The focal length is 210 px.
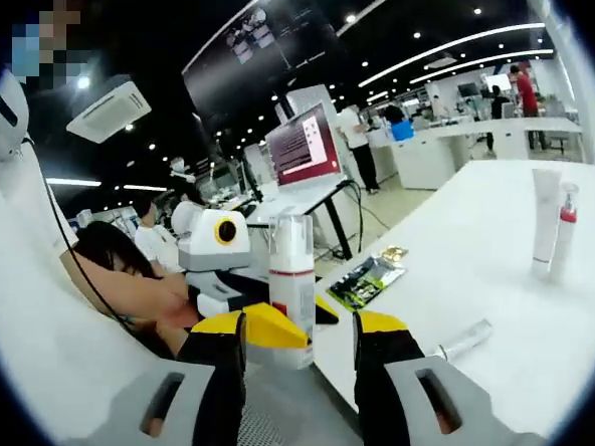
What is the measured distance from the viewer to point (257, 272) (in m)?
0.227

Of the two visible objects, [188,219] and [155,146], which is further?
[155,146]

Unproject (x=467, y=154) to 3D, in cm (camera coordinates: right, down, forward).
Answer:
(277.5, -111.8, 250.6)

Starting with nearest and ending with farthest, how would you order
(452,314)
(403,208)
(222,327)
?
1. (222,327)
2. (452,314)
3. (403,208)

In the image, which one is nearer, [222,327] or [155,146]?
[222,327]

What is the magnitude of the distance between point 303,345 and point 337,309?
30.3cm

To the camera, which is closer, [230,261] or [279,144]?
[230,261]

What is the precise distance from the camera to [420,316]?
28.6cm

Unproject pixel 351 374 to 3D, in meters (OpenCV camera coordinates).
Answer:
(0.079, 0.223, 0.248)

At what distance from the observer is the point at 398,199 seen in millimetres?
2804

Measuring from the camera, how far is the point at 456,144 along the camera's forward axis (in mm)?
2334

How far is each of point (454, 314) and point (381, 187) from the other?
12.074 feet

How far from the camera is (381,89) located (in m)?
4.549

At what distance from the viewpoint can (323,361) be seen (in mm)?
291

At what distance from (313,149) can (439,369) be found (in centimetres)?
66.2

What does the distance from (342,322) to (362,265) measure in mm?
174

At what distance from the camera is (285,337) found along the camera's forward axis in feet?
0.396

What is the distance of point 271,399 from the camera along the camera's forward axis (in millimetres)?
244

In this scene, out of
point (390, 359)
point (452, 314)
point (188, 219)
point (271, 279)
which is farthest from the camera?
point (452, 314)

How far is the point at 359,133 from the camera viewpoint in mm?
3228

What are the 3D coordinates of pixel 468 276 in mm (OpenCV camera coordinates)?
(323, 103, 296)

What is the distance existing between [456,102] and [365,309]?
5.907m

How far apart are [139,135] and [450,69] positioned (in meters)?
7.314
